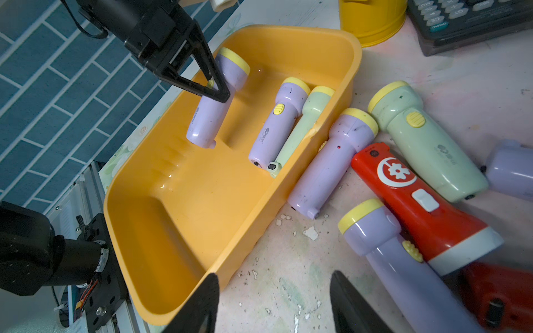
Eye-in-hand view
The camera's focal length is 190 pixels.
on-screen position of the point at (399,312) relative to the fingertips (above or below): below
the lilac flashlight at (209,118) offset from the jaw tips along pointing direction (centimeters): 18.9
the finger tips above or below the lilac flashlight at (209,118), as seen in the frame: below
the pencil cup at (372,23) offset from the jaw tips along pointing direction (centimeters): 25.7
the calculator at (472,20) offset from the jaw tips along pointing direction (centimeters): 20.0
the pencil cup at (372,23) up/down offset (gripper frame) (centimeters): 14.5 up
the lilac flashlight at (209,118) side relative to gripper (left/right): left
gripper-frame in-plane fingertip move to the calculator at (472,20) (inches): 9.0 to the right, 5.4 up
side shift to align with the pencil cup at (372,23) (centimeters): 14.1 to the right
